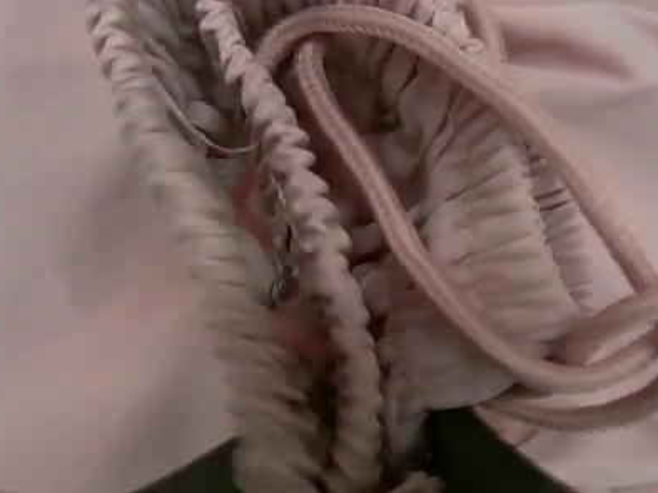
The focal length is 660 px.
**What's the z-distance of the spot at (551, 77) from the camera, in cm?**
About 24.7 centimeters from the camera.

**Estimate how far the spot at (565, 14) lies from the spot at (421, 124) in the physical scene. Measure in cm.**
15.9 centimeters

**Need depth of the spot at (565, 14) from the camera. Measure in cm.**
25.0 centimeters or so.

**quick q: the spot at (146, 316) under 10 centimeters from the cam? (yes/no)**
No

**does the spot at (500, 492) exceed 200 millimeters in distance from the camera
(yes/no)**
No

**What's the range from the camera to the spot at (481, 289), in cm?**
The depth is 11.3 centimeters.

